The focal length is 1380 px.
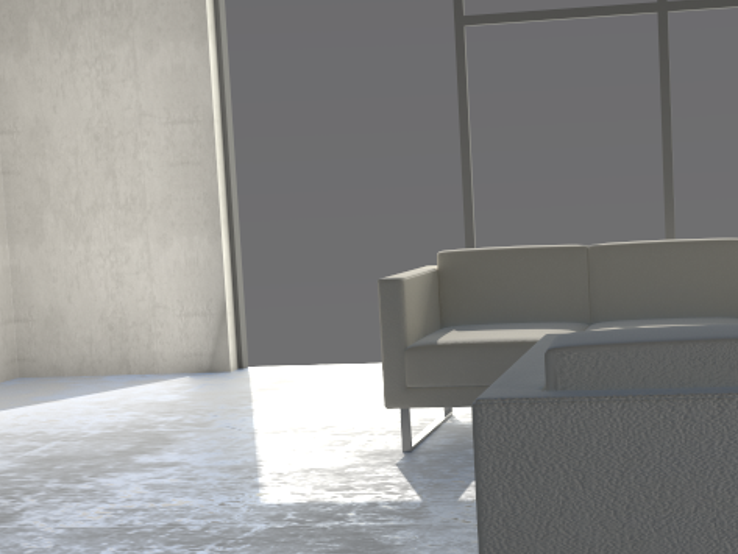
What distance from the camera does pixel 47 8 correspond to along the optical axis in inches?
293

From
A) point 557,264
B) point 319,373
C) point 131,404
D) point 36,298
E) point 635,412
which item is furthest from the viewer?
point 36,298

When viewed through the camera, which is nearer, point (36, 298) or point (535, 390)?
point (535, 390)

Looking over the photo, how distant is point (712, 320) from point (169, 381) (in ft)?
10.5

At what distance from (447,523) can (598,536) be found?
75.8 inches

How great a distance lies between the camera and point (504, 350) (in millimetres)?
4541

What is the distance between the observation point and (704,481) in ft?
5.48

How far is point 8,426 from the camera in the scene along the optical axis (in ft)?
19.1

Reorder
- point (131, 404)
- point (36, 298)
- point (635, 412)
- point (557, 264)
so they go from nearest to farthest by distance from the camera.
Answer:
1. point (635, 412)
2. point (557, 264)
3. point (131, 404)
4. point (36, 298)

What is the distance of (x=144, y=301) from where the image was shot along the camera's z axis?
24.3 feet

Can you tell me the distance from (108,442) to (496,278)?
158 cm

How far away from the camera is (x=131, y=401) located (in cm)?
637

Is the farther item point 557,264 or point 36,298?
point 36,298

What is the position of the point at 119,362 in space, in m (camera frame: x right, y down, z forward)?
(-1.32, 0.46, 7.47)

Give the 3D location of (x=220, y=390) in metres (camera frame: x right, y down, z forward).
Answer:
(-0.69, 0.54, 6.58)

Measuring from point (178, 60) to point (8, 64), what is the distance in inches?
37.0

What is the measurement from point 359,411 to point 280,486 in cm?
146

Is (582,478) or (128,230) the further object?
(128,230)

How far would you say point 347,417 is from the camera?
5.53m

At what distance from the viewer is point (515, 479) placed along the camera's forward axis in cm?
173

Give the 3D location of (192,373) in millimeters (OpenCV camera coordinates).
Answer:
(-920, 511, 7343)

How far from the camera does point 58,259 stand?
751cm

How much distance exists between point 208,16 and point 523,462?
582cm
